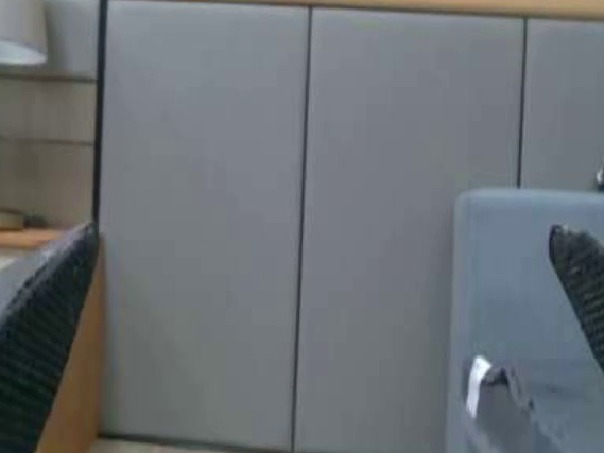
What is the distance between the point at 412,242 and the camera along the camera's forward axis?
4.572 ft

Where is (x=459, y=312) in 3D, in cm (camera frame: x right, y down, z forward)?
(36.6, 15.1, 123.1)

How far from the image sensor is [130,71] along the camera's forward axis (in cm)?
140.3

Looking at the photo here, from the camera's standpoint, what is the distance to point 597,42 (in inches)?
52.09

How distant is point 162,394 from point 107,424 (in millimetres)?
181

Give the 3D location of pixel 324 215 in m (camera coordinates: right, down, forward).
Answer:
(0.057, -0.021, 1.401)

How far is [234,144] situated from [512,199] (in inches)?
27.85

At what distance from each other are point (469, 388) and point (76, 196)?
109.5 cm

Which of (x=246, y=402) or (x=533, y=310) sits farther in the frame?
(x=246, y=402)

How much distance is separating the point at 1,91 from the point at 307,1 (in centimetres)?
89.1

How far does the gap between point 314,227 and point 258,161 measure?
8.00 inches

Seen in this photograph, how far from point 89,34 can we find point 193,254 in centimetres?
54.4

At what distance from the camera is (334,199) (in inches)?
54.96

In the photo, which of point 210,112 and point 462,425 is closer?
point 462,425

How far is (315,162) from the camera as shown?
1391 mm

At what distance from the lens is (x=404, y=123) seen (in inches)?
53.89

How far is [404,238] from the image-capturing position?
139.3 cm

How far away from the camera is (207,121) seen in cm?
140.0

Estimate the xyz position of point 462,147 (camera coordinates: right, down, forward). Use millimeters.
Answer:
(416, -154, 1365)

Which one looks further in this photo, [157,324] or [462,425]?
[157,324]

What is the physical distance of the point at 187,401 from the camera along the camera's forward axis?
1467 millimetres
